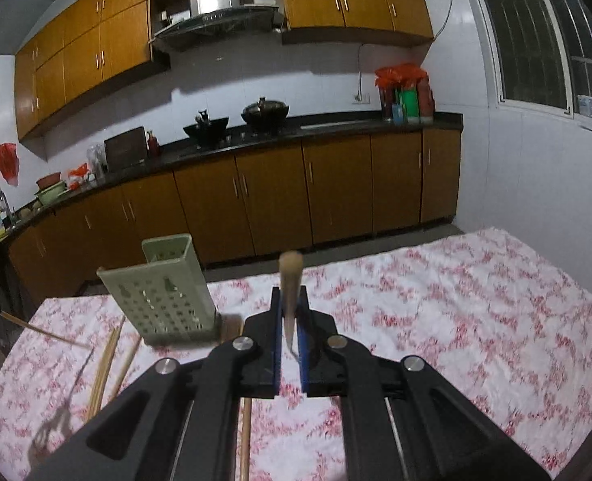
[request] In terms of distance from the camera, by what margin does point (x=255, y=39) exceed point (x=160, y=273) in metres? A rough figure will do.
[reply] 1.2m
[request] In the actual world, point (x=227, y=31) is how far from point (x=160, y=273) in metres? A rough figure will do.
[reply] 1.8m
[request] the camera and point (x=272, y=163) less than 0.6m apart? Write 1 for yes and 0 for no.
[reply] 0
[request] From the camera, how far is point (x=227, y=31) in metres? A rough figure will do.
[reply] 1.2m
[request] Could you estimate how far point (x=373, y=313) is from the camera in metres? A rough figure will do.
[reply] 0.3m
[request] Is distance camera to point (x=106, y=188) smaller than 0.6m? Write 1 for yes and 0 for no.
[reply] 0
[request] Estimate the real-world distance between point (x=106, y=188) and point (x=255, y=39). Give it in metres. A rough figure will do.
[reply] 1.5m
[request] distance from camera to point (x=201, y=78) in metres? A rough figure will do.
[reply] 1.5m
